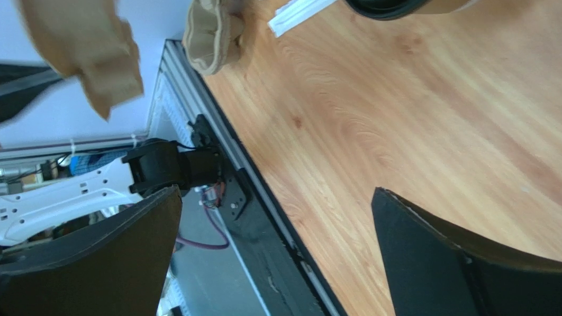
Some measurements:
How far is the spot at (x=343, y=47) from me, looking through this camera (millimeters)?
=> 363 millimeters
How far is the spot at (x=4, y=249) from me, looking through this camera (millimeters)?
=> 445 millimeters
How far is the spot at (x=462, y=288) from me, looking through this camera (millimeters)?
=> 77 millimeters
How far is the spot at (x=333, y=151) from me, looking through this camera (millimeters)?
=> 396 millimeters
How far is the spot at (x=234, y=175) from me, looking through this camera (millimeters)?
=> 561 millimeters
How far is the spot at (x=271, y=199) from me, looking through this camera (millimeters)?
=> 516 millimeters
